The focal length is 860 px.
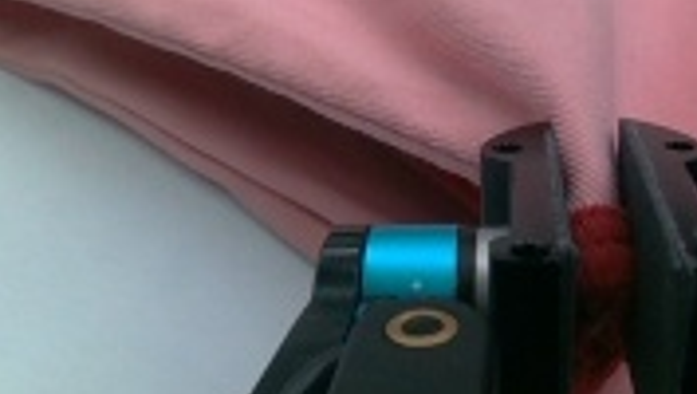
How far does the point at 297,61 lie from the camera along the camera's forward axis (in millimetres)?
127

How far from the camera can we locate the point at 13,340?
13.9 cm

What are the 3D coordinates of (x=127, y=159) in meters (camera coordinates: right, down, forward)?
(-0.038, -0.007, 0.161)

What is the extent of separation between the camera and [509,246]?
79 millimetres

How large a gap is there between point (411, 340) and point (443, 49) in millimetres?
67

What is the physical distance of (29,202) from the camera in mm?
155

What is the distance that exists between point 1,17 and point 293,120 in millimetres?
63

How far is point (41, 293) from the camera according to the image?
144mm

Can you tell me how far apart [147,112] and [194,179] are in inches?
0.55

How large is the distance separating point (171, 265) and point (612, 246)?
7.8 cm

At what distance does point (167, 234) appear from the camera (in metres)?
0.151

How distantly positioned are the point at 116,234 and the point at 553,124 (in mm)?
78

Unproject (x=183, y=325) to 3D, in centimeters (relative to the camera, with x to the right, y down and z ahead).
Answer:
(-2.5, 2.0, 14.1)

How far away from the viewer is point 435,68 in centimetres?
12.7

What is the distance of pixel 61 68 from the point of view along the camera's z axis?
16.5 cm

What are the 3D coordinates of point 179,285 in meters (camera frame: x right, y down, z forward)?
(-0.026, 0.014, 0.145)

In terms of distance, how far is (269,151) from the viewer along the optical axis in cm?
14.6
